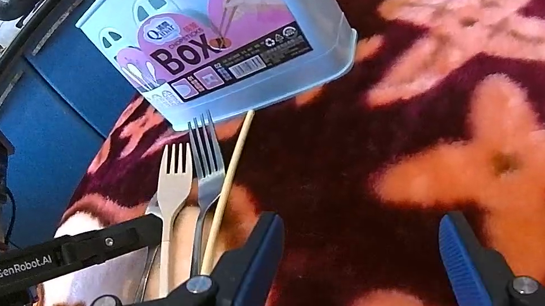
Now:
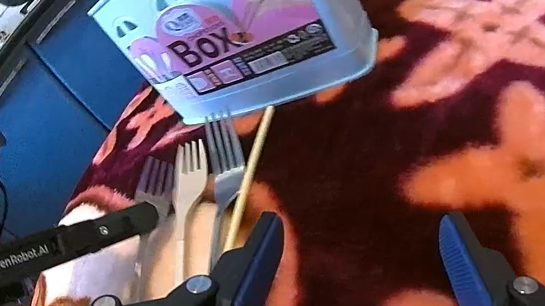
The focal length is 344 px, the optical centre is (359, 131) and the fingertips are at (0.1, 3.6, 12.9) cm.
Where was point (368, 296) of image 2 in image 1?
[339, 297]
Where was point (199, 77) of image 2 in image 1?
[183, 84]
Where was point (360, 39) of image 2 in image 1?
[338, 40]
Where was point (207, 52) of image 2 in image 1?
[188, 59]
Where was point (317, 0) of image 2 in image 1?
[291, 3]
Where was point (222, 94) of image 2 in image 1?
[205, 100]
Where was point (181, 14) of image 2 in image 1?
[161, 23]
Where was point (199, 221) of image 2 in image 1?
[184, 224]
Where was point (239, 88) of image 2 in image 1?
[221, 93]
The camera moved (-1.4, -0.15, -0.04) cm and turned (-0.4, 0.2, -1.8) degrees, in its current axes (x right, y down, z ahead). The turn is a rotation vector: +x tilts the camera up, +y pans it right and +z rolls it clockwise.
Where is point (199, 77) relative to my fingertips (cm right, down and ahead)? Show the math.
Match in image 1: (183, 84)
Lens distortion: too large to triangulate
Depth: about 23.7 cm
Right of the camera: about -12.1 cm
Down from the camera: about -4.1 cm
Offset = (right, down, depth) - fingertips = (-12.1, -4.1, 23.7) - (0.1, 3.6, 12.9) = (-12.2, -7.7, 10.8) cm
Between the fingers? no
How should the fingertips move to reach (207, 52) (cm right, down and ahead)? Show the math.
Match in image 1: (188, 59)
Lens distortion: too large to triangulate
Depth: about 21.7 cm
Right of the camera: about -10.6 cm
Down from the camera: about -5.5 cm
Offset = (right, down, depth) - fingertips = (-10.6, -5.5, 21.7) - (0.1, 3.6, 12.9) = (-10.7, -9.1, 8.8) cm
Between the fingers? no
